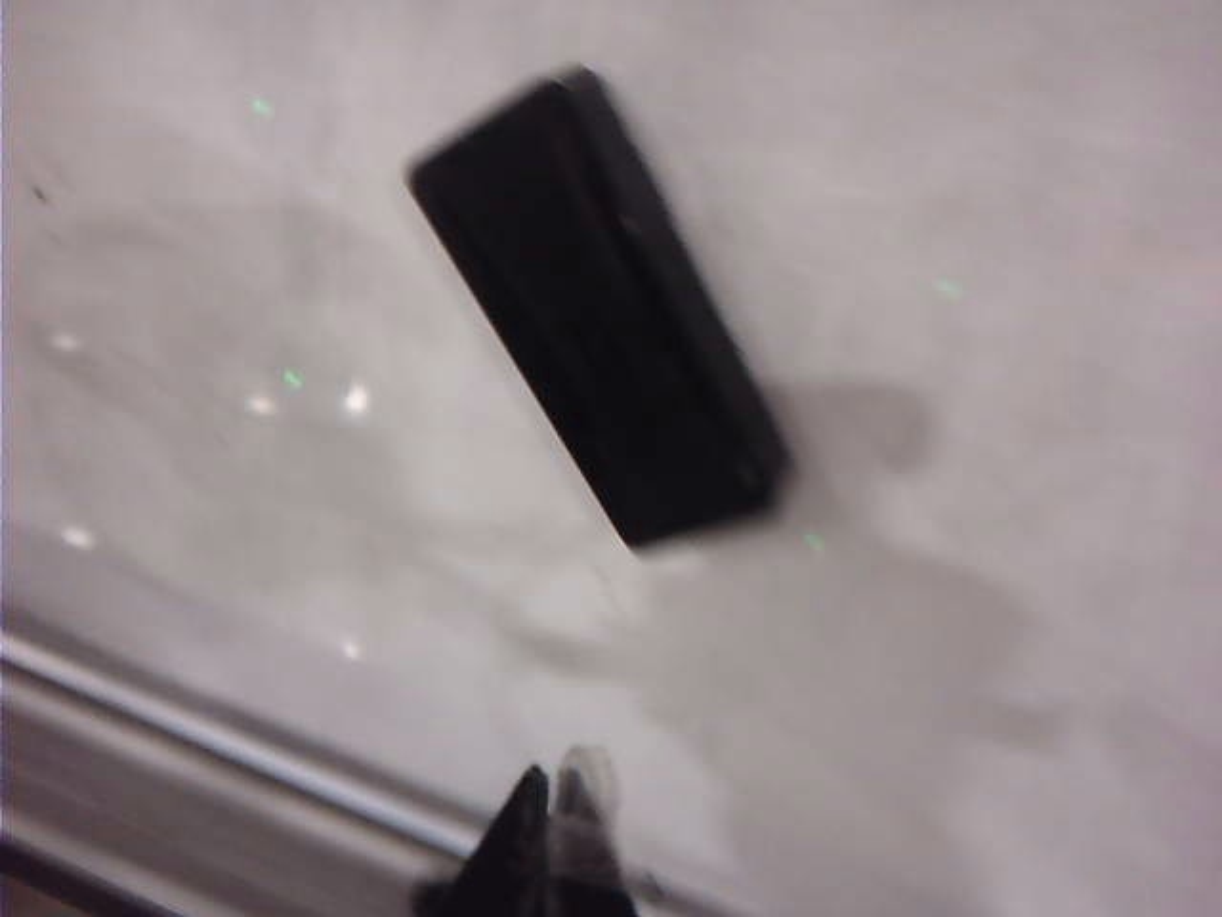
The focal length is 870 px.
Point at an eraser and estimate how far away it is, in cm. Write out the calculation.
Location: (596, 306)
Opposite edges: (494, 113), (714, 528)
Size in the image = √((714 - 494)² + (528 - 113)²) = 470 px
Actual size ≈ 12.6 cm
Depth = focal length · actual size / size in the image = 870 · 12.6 / 470 = 23.3 cm
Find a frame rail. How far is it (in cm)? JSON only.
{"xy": [210, 736], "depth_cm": 40.4}
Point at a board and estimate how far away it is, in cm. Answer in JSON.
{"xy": [993, 285], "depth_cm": 20.6}
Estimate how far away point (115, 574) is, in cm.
35.6
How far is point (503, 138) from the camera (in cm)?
21.2
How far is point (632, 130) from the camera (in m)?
0.214
